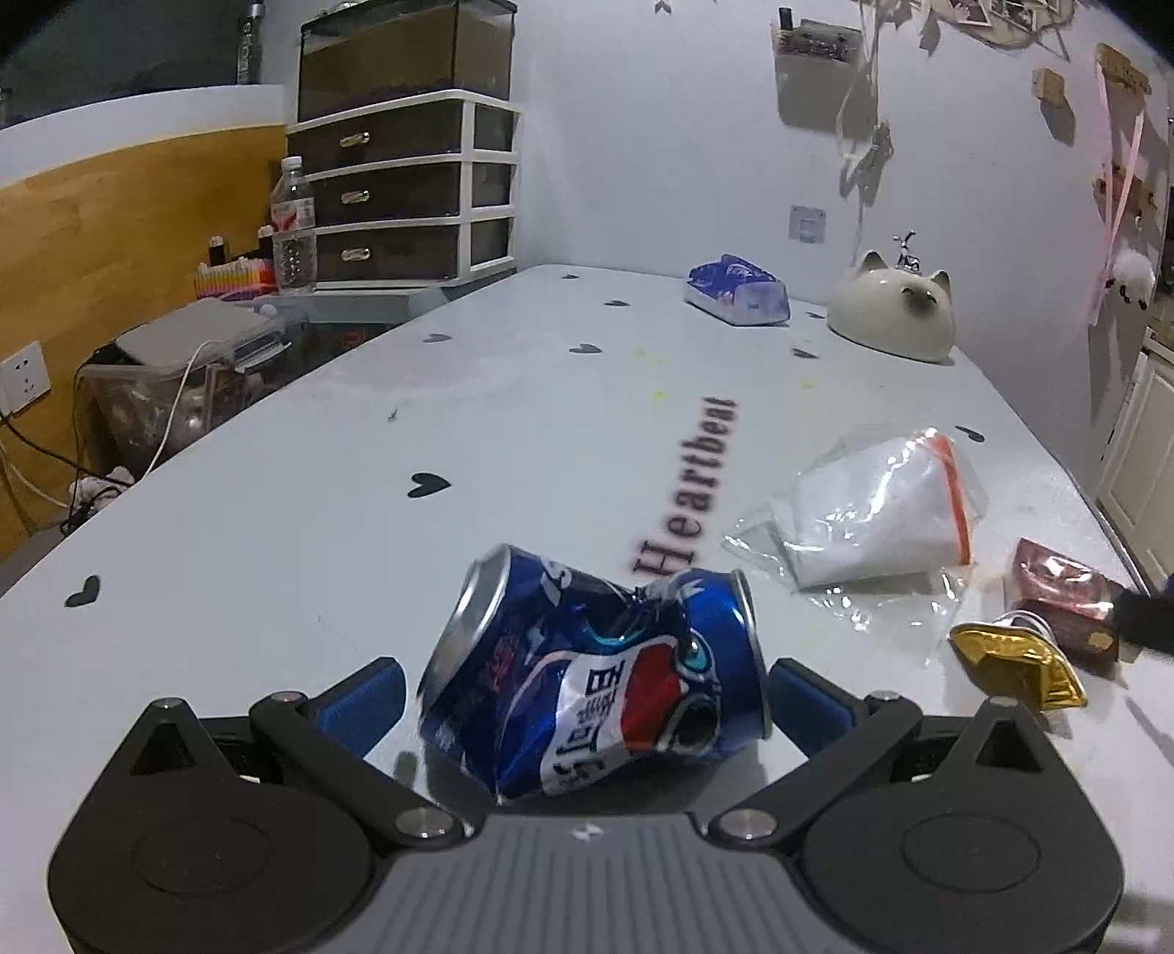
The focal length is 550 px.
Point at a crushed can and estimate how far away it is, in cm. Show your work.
Pixel: (598, 679)
Edges: (417, 691), (753, 627)
Size in pixels = √((753 - 417)² + (691 - 627)²) = 342 px
True size ≈ 9.1 cm
Depth = focal length · true size / size in pixels = 550 · 9.1 / 342 = 14.6 cm
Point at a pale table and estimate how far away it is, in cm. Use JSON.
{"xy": [513, 441], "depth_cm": 33.9}
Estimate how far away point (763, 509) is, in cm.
29.1
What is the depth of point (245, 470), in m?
0.30
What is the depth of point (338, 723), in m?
0.10
